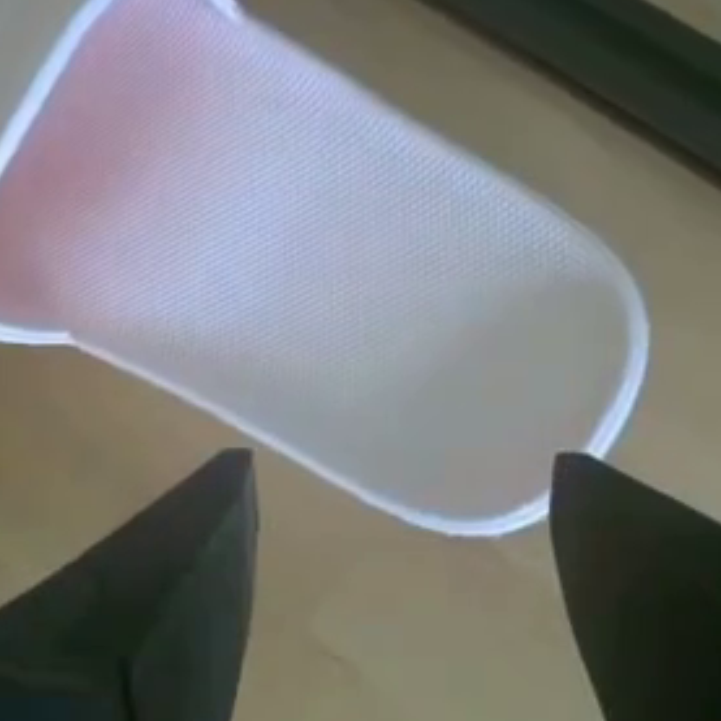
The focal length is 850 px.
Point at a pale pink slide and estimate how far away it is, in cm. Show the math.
Location: (139, 191)
Endpoints: (128, 369), (273, 32)
Size in pixels = √((273 - 128)² + (369 - 32)²) = 367 px
Actual size ≈ 8.6 cm
Depth = focal length × actual size / size in pixels = 850 × 8.6 / 367 = 19.9 cm
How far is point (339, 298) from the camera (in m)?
0.197
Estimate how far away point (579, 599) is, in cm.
9.7
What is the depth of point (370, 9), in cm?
21.4
